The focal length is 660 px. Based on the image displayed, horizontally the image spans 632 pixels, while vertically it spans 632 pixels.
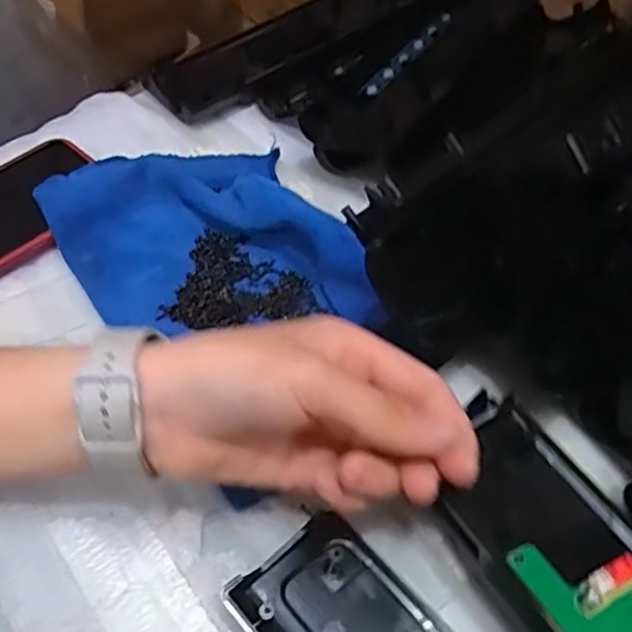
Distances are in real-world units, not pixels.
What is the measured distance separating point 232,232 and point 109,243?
2.98 inches

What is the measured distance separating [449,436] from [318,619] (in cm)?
10.4

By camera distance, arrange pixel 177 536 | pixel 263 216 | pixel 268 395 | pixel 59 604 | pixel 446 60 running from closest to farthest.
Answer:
pixel 268 395 < pixel 59 604 < pixel 177 536 < pixel 263 216 < pixel 446 60

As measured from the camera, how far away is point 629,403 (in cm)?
33.9

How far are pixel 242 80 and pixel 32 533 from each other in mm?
340

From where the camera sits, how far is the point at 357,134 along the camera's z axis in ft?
1.387

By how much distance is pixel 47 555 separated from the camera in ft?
0.904

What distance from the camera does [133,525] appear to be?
29.1 cm

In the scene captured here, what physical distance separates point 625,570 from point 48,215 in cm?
34.3

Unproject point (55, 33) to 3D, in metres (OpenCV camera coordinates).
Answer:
(-0.590, -0.626, 1.463)

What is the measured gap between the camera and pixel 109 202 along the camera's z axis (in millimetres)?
407

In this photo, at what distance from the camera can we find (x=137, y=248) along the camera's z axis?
39.6cm

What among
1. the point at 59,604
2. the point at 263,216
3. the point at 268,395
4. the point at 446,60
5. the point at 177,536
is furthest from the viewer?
the point at 446,60

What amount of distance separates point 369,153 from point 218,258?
10.9cm

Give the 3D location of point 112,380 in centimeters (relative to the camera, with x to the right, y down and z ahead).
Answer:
(-7.4, 2.4, 22.9)

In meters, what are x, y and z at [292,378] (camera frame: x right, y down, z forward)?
(-0.010, 0.022, 0.232)

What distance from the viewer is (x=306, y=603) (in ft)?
0.922

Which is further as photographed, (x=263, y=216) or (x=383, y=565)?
(x=263, y=216)

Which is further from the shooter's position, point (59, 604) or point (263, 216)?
point (263, 216)

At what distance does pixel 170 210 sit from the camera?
1.357 feet

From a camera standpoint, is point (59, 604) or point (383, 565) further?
point (383, 565)

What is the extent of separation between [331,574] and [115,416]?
12.5 centimetres

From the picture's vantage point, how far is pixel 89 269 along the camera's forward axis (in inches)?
15.09
